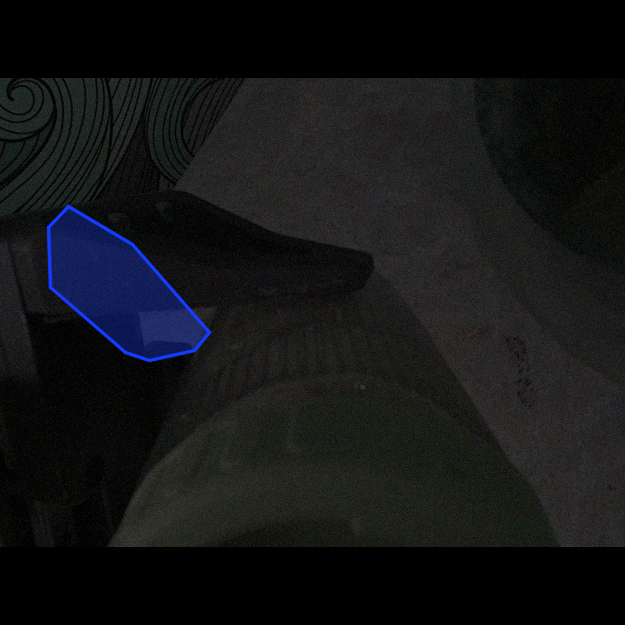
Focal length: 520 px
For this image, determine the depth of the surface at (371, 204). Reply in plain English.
0.522 metres from the camera.
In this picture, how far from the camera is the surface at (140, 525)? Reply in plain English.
About 0.074 metres from the camera.
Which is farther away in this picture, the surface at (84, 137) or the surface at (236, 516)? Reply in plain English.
The surface at (84, 137) is farther.
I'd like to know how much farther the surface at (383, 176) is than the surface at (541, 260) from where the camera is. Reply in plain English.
Around 0.340 metres, I think.
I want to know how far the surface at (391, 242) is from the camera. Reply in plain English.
I'd say 0.501 metres.
